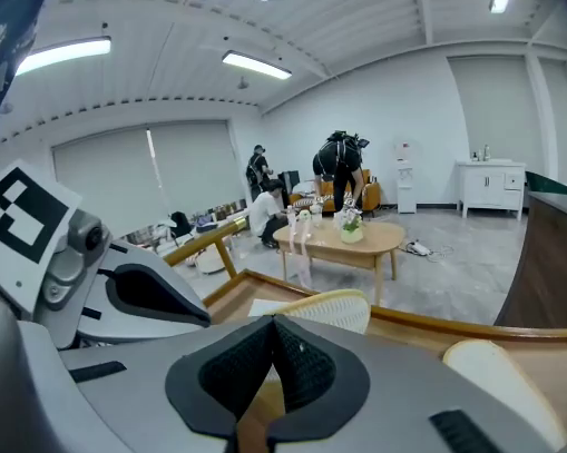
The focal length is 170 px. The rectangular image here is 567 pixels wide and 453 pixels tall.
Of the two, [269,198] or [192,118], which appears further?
[192,118]

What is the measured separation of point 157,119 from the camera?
229.3cm

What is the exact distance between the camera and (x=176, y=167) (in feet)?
9.182

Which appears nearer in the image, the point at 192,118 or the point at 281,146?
the point at 192,118

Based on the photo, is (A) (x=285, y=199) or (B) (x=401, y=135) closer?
(B) (x=401, y=135)

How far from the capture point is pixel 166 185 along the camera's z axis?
2.708m

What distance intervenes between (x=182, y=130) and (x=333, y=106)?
2963 millimetres

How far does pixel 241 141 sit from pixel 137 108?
2184 millimetres

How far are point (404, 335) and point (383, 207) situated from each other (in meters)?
3.286

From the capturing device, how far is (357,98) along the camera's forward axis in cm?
253.5

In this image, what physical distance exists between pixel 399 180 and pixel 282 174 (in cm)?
226.2

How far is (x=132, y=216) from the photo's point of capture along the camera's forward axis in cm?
232.6

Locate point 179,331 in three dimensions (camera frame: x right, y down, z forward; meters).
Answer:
(-0.080, 0.081, 0.104)

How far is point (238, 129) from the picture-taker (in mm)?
3492

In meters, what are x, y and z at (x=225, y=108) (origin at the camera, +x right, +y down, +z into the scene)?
(-1.229, -2.607, 3.190)

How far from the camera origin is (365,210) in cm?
281.9

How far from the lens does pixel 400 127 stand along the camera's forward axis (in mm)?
2287

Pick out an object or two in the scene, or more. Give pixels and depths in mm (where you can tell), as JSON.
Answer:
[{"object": "held slipper", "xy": [330, 311]}, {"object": "low oval table", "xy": [349, 249], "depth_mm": 882}]
